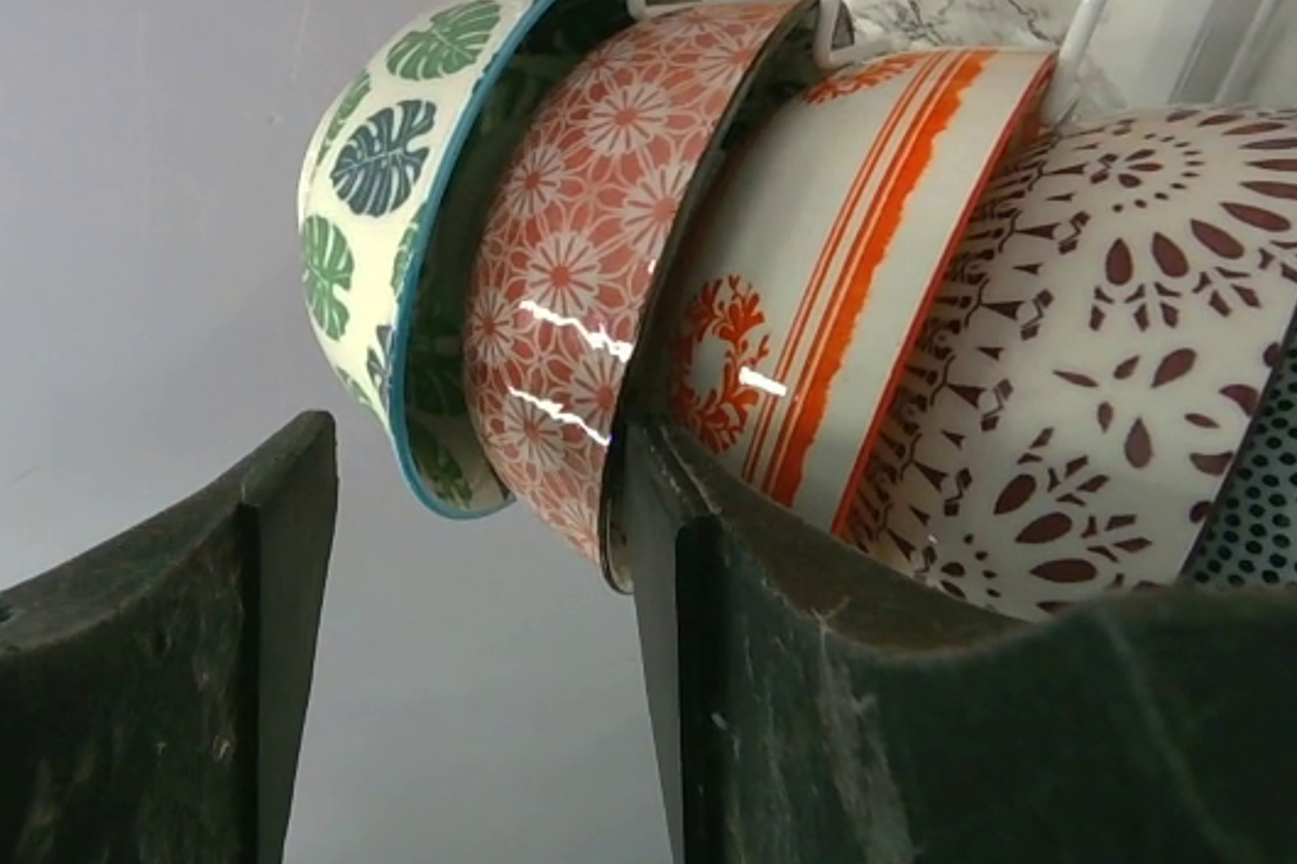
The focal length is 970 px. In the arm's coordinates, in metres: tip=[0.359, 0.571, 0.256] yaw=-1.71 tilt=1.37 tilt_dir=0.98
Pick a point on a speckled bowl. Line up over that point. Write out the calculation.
Speckled bowl: at (1259, 517)
Spot straight below the gripper: (534, 421)
Offset right in the image ≈ 0.061 m
Offset up in the image ≈ 0.014 m (as if seen from straight overhead; perspective puts the point's pixel below the landing spot)
Image right, in the arm's axes = (cos(yaw), sin(yaw)) = (cos(-1.71), sin(-1.71)) = (-0.139, -0.990)
Image up, in the arm's axes = (-sin(yaw), cos(yaw)) = (0.990, -0.139)
Move = offset right × image right + offset up × image up = 0.061 × (-0.139, -0.990) + 0.014 × (0.990, -0.139) = (0.005, -0.062) m
Target = tip + move = (0.359, 0.571) + (0.005, -0.062) = (0.364, 0.509) m
Distance to move = √(0.005² + (-0.062)²) = 0.062 m
Lined up to begin with (within 0.02 m)? 0.062 ≥ 0.02, so no
